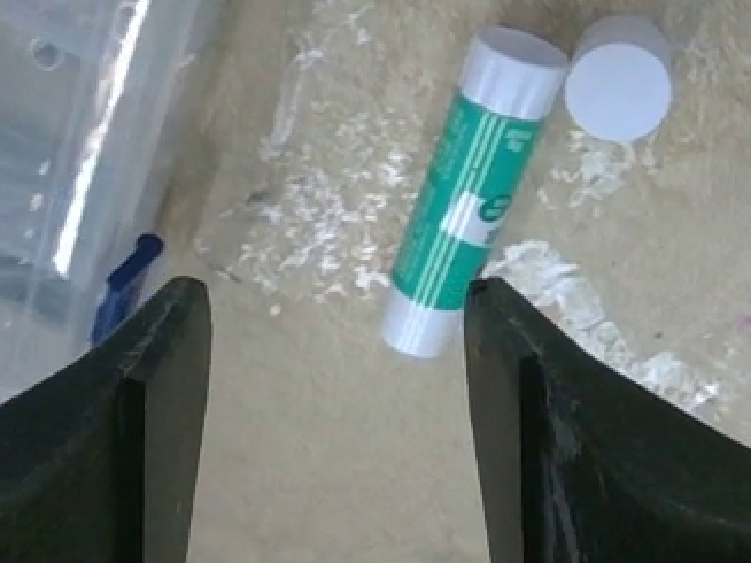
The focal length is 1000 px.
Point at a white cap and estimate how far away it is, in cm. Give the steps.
Pixel: (623, 76)
Opposite edges: (566, 79), (671, 79)
Size in the image = 671 - 566 = 105 px
Real size: about 1.9 cm
Depth = focal length * real size / size in the image = 1000 * 1.9 / 105 = 18.1 cm
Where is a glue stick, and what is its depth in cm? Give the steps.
Pixel: (513, 65)
Opposite edges: (425, 179), (507, 208)
Size in the image = sqrt((507 - 425)^2 + (208 - 179)^2) = 87 px
Real size: about 1.8 cm
Depth = focal length * real size / size in the image = 1000 * 1.8 / 87 = 20.7 cm
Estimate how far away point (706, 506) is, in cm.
7.6
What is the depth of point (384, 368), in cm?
25.1
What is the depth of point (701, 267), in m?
0.218
